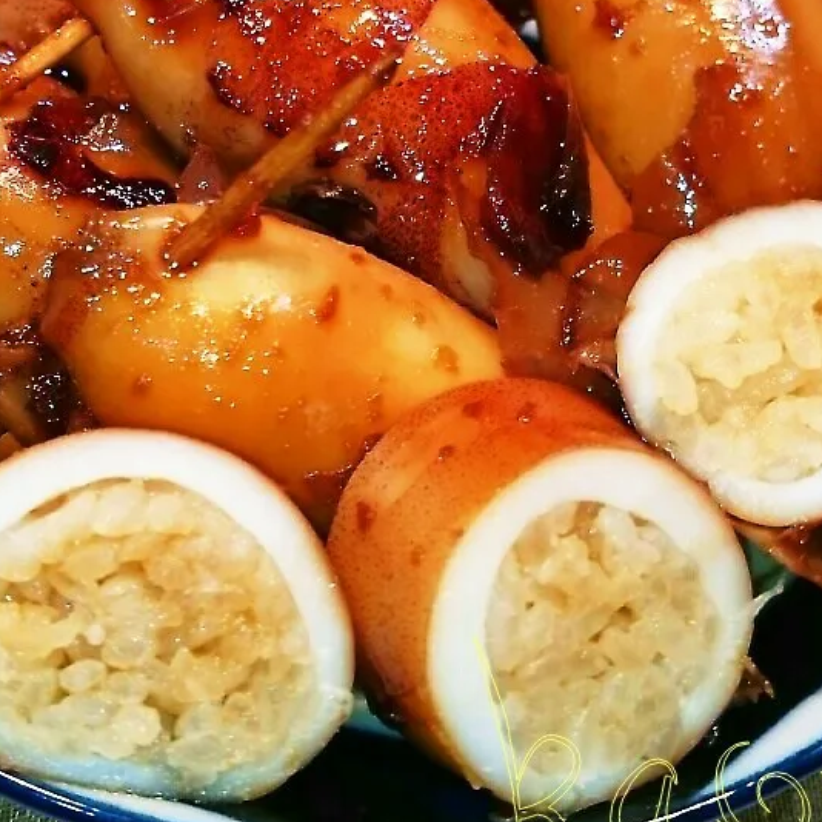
- How far off is the bamboo skewer at pixel column 273, row 167 from whoever took this picture?
(A) 39.2 centimeters
(B) 14.2 centimeters
(C) 23.6 centimeters
(D) 8.5 centimeters
- (C)
